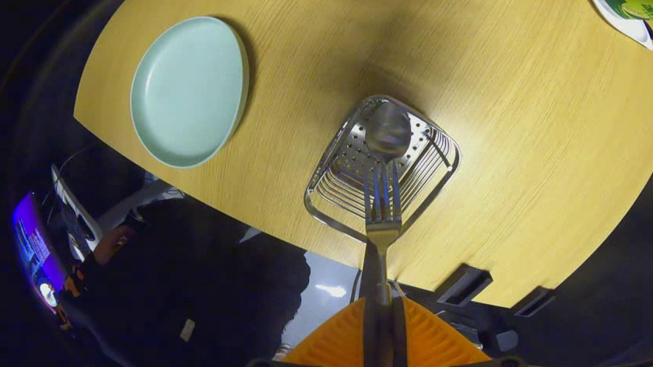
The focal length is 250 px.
[request] Quick one: depth of the fork at pixel (381, 223)? Answer in mm.
[reply] Around 164 mm.
[request] Range to the point at (531, 231)? Answer in mm.
[reply] Maybe 229 mm.
[request] quick check: the point at (535, 301) or the point at (423, 133) closer to cam?
[reply] The point at (423, 133) is closer to the camera.
